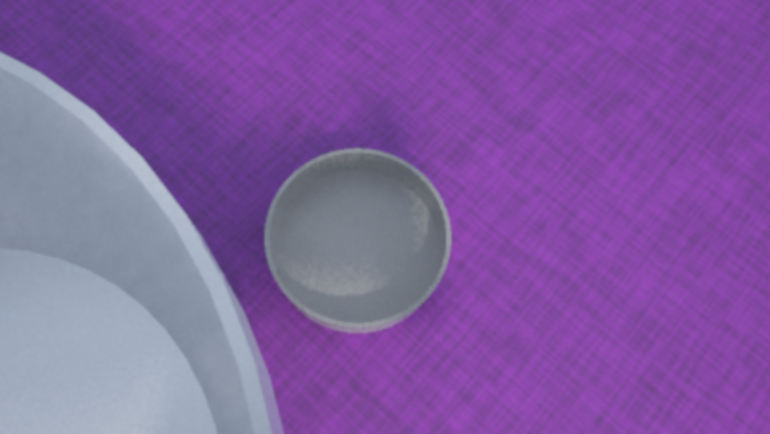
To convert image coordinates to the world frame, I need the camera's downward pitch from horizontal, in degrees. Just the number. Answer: 71
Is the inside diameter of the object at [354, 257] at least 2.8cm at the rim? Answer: yes
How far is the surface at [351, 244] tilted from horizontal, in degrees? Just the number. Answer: 0
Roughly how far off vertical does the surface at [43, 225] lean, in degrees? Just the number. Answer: 30
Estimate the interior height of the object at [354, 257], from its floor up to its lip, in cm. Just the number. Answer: 1.3
